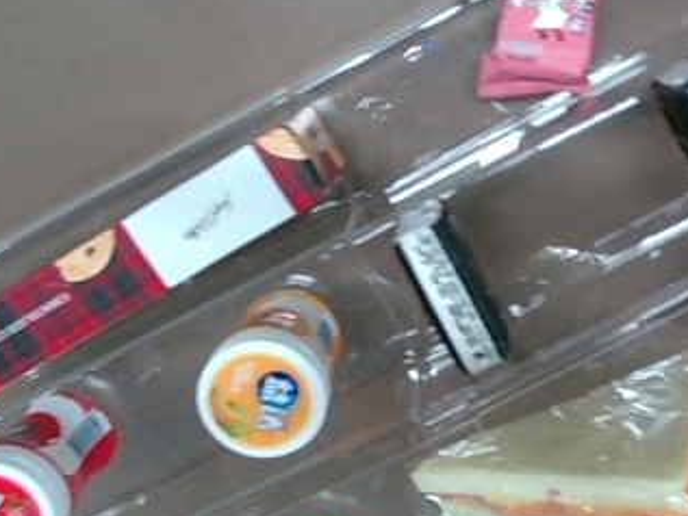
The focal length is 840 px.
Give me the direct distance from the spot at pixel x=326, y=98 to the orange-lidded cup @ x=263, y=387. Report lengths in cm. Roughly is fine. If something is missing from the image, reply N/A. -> 20
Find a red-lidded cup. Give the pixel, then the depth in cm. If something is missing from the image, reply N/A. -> x=3, y=508, 39 cm
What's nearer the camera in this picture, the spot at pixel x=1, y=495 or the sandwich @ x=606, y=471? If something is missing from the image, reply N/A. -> sandwich @ x=606, y=471
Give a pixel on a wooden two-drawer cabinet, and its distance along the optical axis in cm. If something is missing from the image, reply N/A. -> N/A
